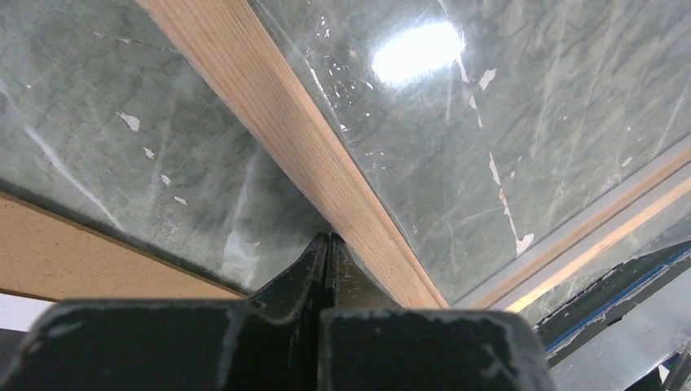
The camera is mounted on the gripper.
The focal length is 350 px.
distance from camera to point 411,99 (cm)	13.3
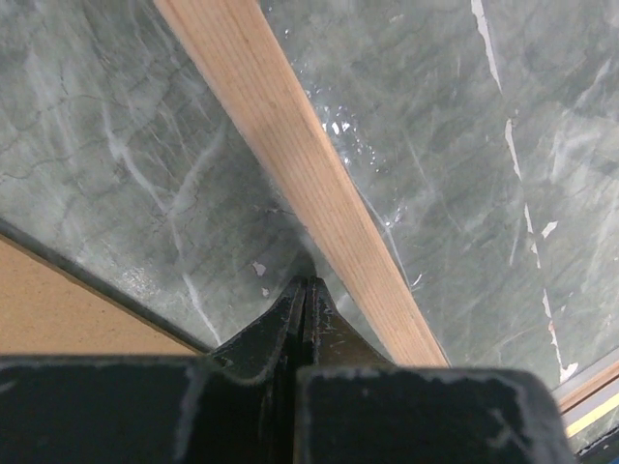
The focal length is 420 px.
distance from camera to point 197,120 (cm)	11.4
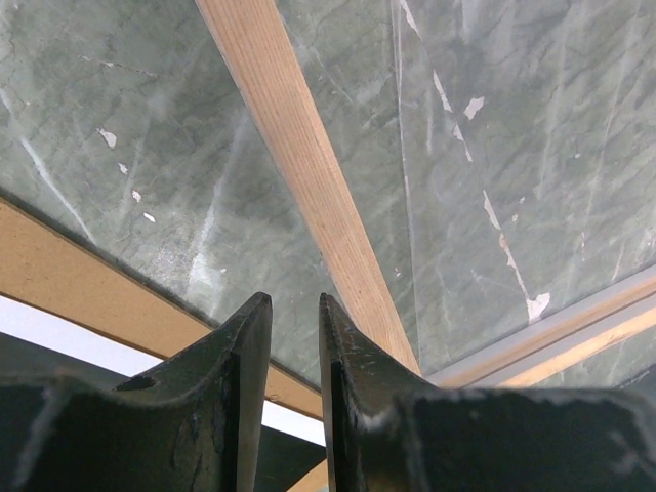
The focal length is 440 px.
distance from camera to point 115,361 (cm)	17.7
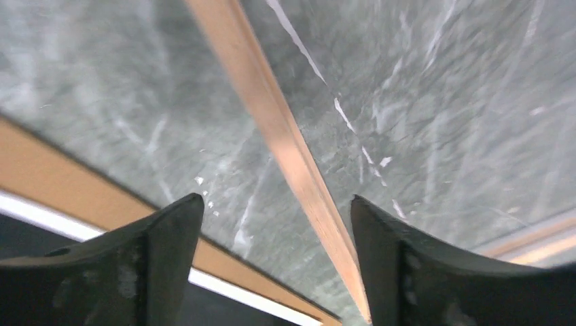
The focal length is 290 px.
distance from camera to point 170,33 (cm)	14.7
